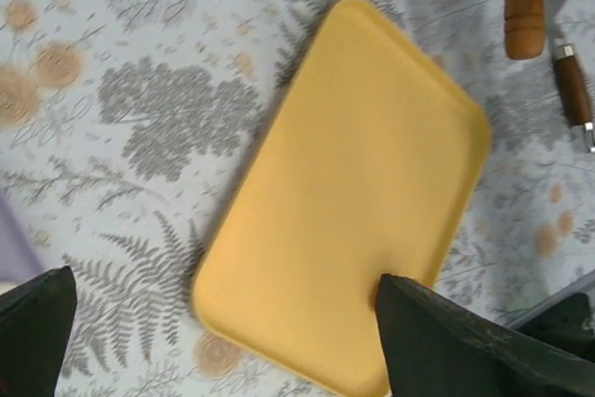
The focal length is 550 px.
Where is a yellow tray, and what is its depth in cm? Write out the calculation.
Pixel: (350, 202)
Opposite edges: (278, 363), (427, 57)
Span in the image = sqrt((427 - 278)^2 + (363 - 57)^2) = 340 px
Actual span ≈ 30.8 cm
Distance from the camera = focal length * actual span / span in the image = 550 * 30.8 / 340 = 49.8 cm
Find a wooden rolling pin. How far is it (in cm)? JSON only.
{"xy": [526, 25], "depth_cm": 42.2}
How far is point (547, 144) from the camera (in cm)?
59.9
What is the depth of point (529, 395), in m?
0.07
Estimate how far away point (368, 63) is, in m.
0.48
